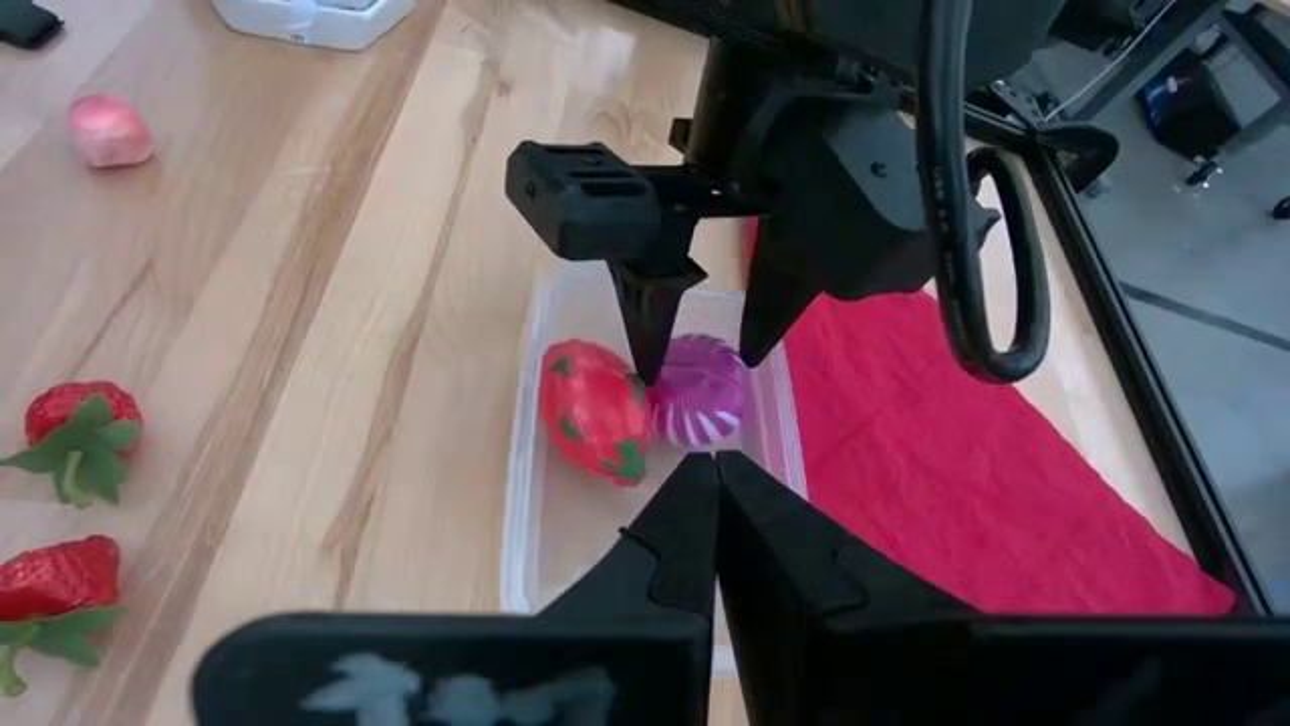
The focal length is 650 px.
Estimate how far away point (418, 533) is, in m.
0.262
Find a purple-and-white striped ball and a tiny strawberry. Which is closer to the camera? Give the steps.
Purple-and-white striped ball: at (700, 390), depth ~ 29.3 cm
Tiny strawberry: at (83, 416), depth ~ 21.8 cm
Depths: 21.8 < 29.3
Answer: tiny strawberry
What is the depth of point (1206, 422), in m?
2.108
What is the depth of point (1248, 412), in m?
2.222
